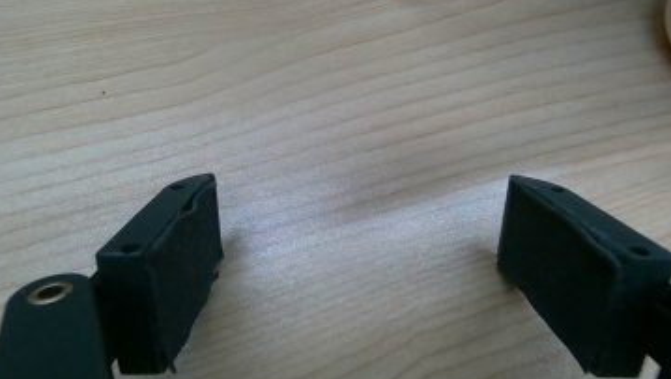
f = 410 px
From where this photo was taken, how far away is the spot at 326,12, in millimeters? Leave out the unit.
148

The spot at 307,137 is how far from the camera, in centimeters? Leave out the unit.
12.2

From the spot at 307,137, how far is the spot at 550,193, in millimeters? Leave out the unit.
67

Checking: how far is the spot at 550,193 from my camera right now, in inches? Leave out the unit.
3.2

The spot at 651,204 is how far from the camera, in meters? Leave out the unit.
0.116

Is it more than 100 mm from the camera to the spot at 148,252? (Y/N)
N

